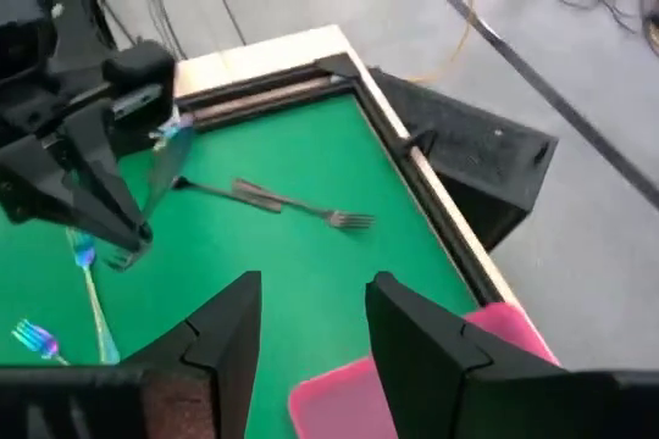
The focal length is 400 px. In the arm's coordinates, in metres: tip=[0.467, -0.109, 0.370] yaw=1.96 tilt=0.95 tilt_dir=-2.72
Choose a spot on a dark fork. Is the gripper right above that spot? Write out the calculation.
Dark fork: at (289, 204)
Going straight down, the gripper lands at: (304, 432)
Gap right in the picture ≈ -0.009 m
Gap up in the picture ≈ 0.279 m
Picture right, in the arm's axes = (cos(yaw), sin(yaw)) = (cos(1.96), sin(1.96)) = (-0.379, 0.925)
Picture up, in the arm's axes = (-sin(yaw), cos(yaw)) = (-0.925, -0.379)
Move = gap right × picture right + gap up × picture up = -0.009 × (-0.379, 0.925) + 0.279 × (-0.925, -0.379) = (-0.255, -0.114) m
Goal = tip + move = (0.467, -0.109) + (-0.255, -0.114) = (0.212, -0.223) m
Length of the move = √((-0.255)² + (-0.114)²) = 0.279 m
Lined up (within 0.02 m)? 0.279 ≥ 0.02, so no
